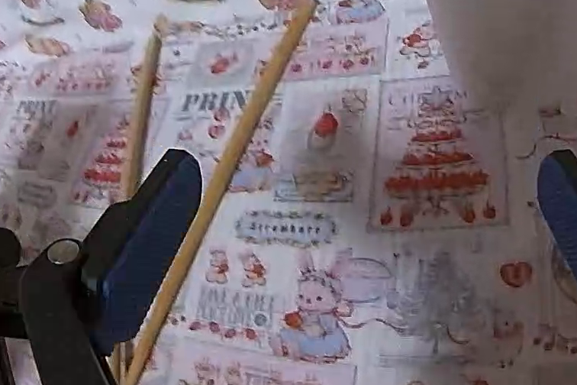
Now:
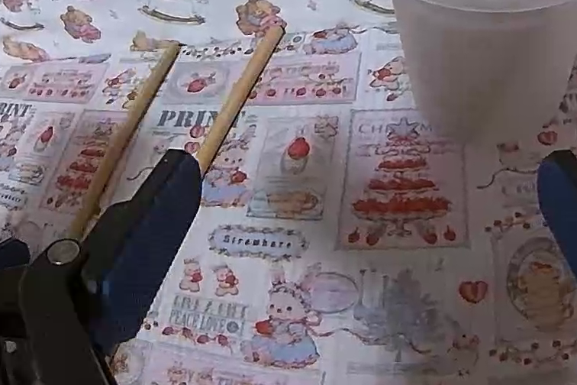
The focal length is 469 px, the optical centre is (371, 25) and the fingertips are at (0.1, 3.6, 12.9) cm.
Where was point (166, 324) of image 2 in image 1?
[193, 319]
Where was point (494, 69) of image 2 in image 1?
[528, 25]
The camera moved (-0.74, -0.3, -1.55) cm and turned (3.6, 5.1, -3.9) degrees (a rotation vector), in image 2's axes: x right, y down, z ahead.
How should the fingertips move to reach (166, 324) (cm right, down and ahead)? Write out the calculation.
In image 1: (193, 319)
Lens distortion: too large to triangulate
Depth ≈ 15.3 cm
Right of the camera ≈ -8.6 cm
Down from the camera ≈ 12.5 cm
Offset = (right, down, depth) - fingertips = (-8.6, 12.5, 15.3) - (0.1, 3.6, 12.9) = (-8.7, 8.9, 2.4) cm
Between the fingers? no
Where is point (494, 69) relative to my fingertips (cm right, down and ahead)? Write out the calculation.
In image 1: (528, 25)
Lens distortion: too large to triangulate
Depth ≈ 16.3 cm
Right of the camera = (x - centre x) · depth / focal length = (494 - 371) · 16.3 / 469 = 4.3 cm
Down from the camera = (y - centre y) · depth / focal length = (69 - 25) · 16.3 / 469 = 1.5 cm
Offset = (right, down, depth) - fingertips = (4.3, 1.5, 16.3) - (0.1, 3.6, 12.9) = (4.2, -2.1, 3.4) cm
Between the fingers? no
